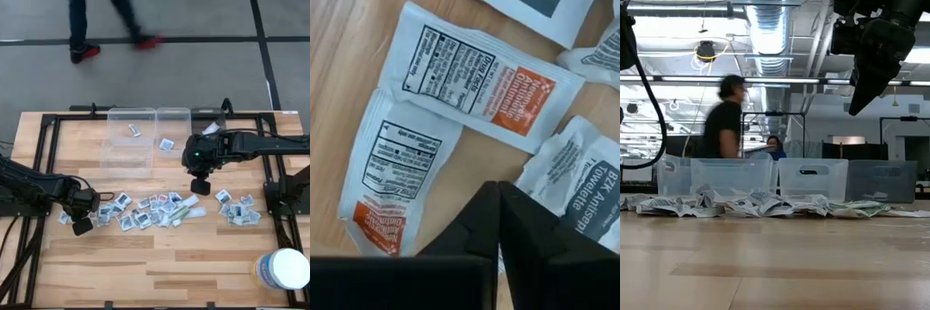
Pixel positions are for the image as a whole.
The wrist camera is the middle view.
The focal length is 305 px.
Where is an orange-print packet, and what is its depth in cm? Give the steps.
Location: (393, 175)
Edge pixels: (349, 161), (427, 194)
Size in pixels = √((427 − 349)² + (194 − 161)²) = 85 px
Physical size ≈ 2.8 cm
Distance = focal length × physical size / size in pixels = 305 × 2.8 / 85 = 10.0 cm
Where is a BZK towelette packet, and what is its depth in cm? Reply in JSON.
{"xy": [596, 188], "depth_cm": 12.0}
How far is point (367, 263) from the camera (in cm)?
3.5
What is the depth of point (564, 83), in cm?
10.2
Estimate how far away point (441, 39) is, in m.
0.092
